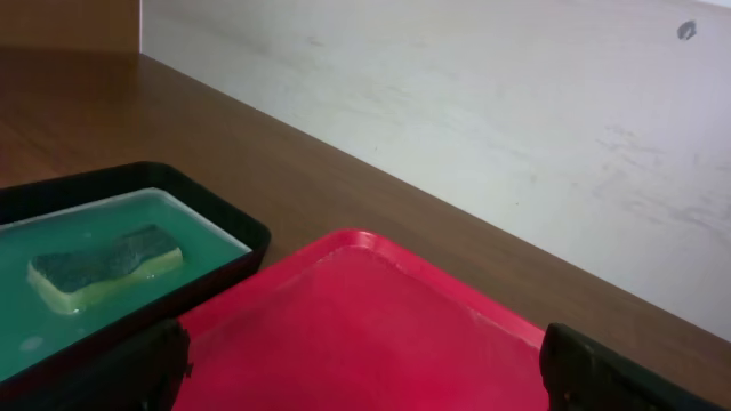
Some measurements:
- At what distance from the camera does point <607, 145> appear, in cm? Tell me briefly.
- Roughly 51.7 centimetres.
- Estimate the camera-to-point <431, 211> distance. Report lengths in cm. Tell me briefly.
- The camera is 60.8 centimetres from point <431, 211>.
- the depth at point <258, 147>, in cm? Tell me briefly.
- Point <258, 147> sits about 64.1 centimetres away.
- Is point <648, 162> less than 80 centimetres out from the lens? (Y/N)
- Y.
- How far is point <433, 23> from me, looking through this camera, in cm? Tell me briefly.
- I'd estimate 59.1 centimetres.
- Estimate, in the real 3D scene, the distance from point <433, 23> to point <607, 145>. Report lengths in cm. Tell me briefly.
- Roughly 31.8 centimetres.
